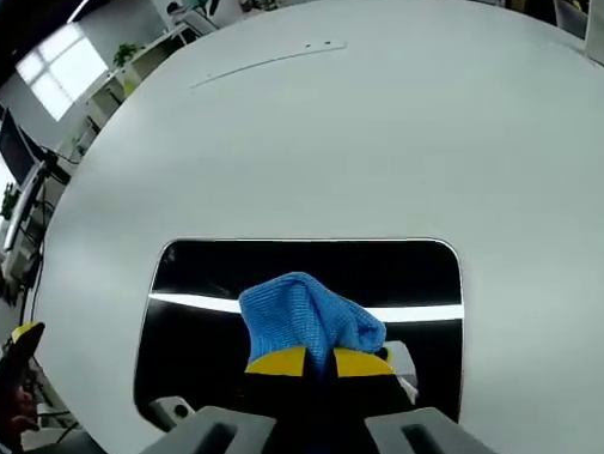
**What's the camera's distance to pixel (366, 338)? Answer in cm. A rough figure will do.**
approx. 11cm

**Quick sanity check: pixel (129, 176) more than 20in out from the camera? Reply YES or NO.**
NO

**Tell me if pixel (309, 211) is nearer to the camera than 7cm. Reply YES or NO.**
NO

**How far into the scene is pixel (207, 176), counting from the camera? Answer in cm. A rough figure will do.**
approx. 24cm

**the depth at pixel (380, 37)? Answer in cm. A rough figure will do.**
approx. 32cm

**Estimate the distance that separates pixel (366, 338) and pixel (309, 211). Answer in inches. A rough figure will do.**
approx. 4in

